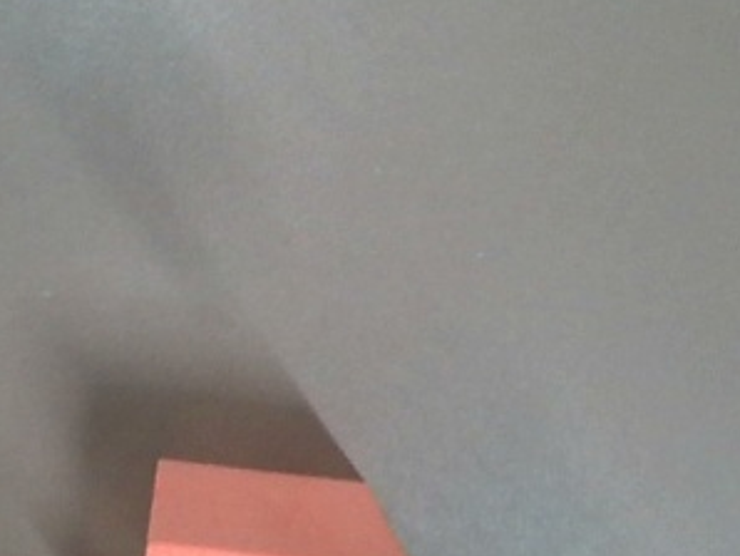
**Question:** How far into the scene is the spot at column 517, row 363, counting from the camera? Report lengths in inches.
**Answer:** 10.9 inches.

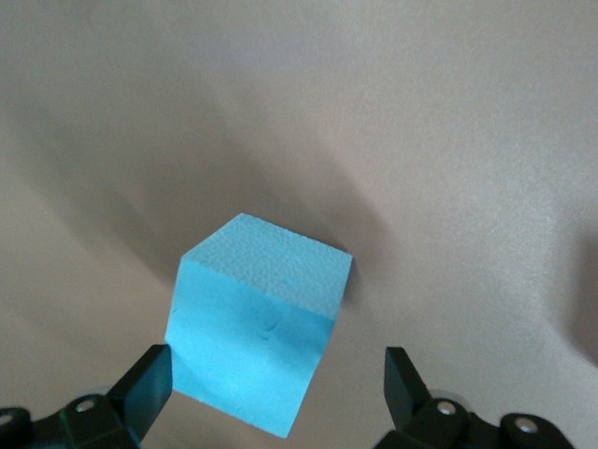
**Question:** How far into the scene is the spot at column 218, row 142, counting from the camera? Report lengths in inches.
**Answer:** 6.6 inches.

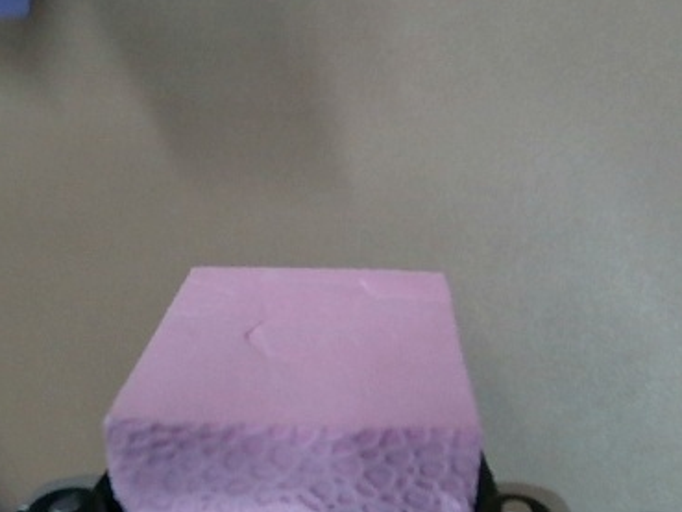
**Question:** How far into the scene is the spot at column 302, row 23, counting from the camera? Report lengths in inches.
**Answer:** 10.9 inches.

